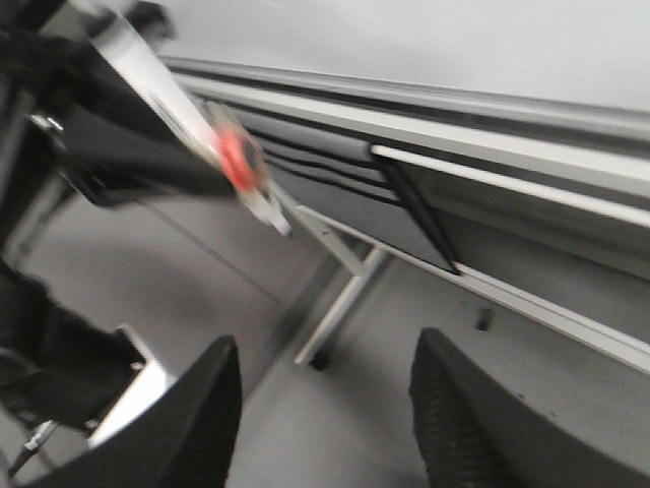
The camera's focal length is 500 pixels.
(1) find the forward offset of the marker located at (242, 164) from the fingertips along the approach axis
I need it in centimeters. Answer in JSON.
Solution: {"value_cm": 11.1}
(2) What's the sideways correction so the jaws line up with the marker located at (242, 164), in centimeters? Answer in JSON. Count right as positive.
Solution: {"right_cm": -3.6}
